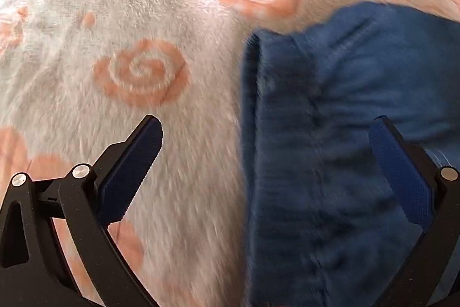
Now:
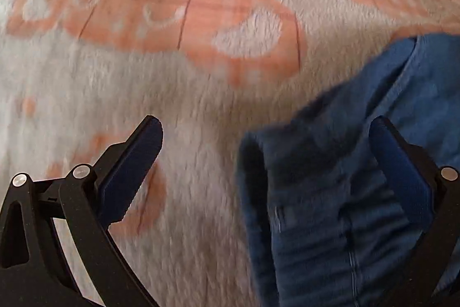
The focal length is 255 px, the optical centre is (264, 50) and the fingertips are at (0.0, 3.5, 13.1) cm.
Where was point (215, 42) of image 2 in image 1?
out of view
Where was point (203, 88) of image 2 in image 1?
[225, 15]
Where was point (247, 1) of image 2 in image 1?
out of view
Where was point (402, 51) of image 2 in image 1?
[369, 9]
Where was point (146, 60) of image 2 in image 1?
out of view
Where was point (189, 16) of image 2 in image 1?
out of view
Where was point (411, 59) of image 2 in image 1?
[376, 16]
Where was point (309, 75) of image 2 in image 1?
[299, 18]
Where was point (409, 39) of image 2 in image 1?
[377, 3]
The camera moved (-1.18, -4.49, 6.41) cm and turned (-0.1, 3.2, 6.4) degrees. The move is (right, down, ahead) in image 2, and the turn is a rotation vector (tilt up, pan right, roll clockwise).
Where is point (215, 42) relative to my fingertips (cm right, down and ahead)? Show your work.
Same point in image 1: out of view, so can't triangulate
Estimated depth ≈ 15.6 cm
Right of the camera = (x − centre x) × depth ÷ focal length = (215 − 264) × 15.6 ÷ 255 = -3.0 cm
Down from the camera = (y − centre y) × depth ÷ focal length = (42 − 50) × 15.6 ÷ 255 = -0.5 cm
Offset = (right, down, depth) − fingertips = (-3.0, -0.5, 15.6) − (0.0, 3.5, 13.1) = (-3.0, -4.0, 2.5) cm
Is that point where the fingertips would close? no
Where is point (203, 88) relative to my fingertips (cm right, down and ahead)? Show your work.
Same point in image 1: (225, 15)
Lens distortion: small
Without the rotation = (225, 15) rotated by (0.1, -3.2, -6.4) degrees = (207, 20)
Parallax in y = 20 − 88 = -68 px
Pixels from centre = 20 − 50 = -30 px
Depth = (focal length × move down − pixels from centre × move ahead) ÷ parallax = (255 × (-4.49) − (-30) × 6.41) ÷ (-68) = (-1144.95 − (-192.3)) ÷ (-68) = -952.65 ÷ (-68) = 14.0 cm
Right of the camera ≈ -3.5 cm
Down from the camera ≈ 2.1 cm
Offset = (right, down, depth) − fingertips = (-3.5, 2.1, 14.0) − (0.0, 3.5, 13.1) = (-3.5, -1.4, 0.9) cm
Is that point where the fingertips would close? maybe
